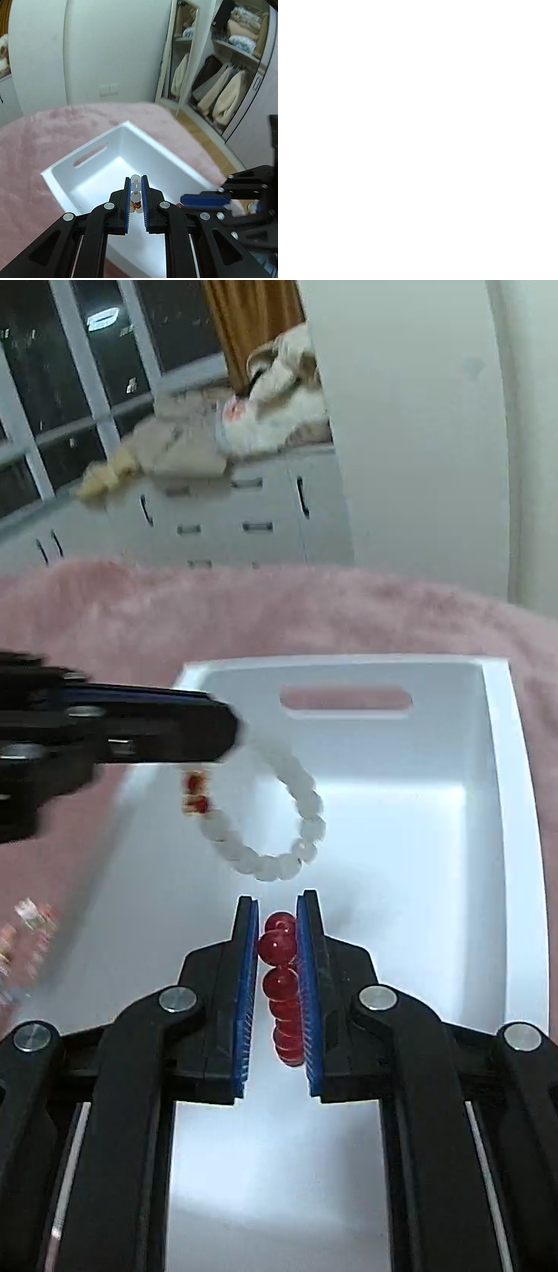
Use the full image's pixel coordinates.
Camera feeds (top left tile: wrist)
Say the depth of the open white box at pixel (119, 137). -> 261 millimeters
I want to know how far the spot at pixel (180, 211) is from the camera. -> 68 millimeters
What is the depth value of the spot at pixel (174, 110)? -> 1674 millimeters
